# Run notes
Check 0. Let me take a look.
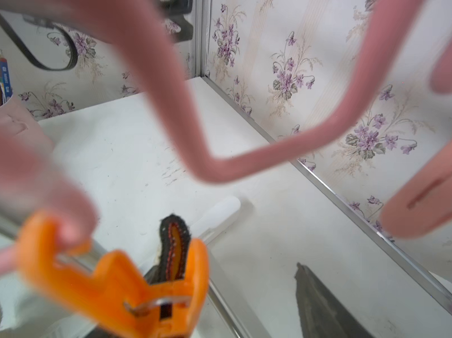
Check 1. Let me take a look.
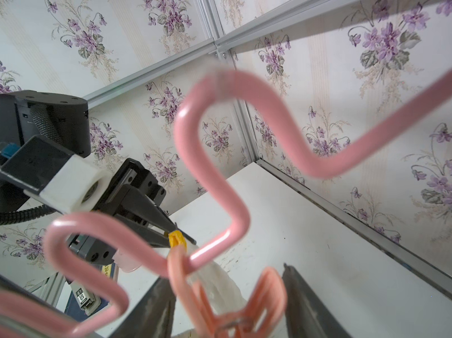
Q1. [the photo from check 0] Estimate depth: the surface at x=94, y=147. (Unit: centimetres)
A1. The camera is 41.2 cm from the surface at x=94, y=147.

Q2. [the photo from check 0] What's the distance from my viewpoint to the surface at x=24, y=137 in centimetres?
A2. Somewhere near 33.0 cm.

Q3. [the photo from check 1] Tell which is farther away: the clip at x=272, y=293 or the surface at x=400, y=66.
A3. The surface at x=400, y=66 is more distant.

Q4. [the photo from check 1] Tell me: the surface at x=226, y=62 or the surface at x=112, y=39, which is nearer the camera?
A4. Pretty sure it's the surface at x=112, y=39.

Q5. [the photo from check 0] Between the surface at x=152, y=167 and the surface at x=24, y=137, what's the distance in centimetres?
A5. They're about 21.4 cm apart.

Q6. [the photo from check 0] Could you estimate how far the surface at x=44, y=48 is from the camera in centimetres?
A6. Approximately 42.2 cm.

